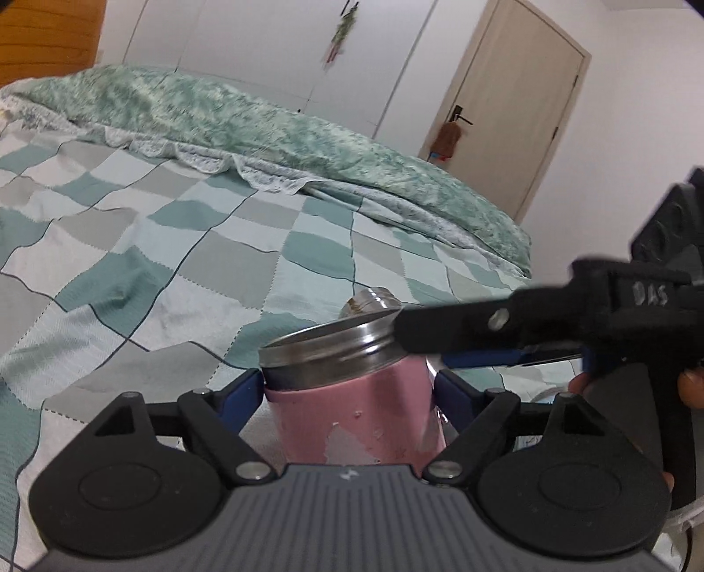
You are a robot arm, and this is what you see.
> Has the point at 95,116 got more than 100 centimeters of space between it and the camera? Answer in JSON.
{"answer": false}
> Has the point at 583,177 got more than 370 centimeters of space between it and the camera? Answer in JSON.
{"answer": false}
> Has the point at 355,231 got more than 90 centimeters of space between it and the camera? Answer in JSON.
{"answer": false}
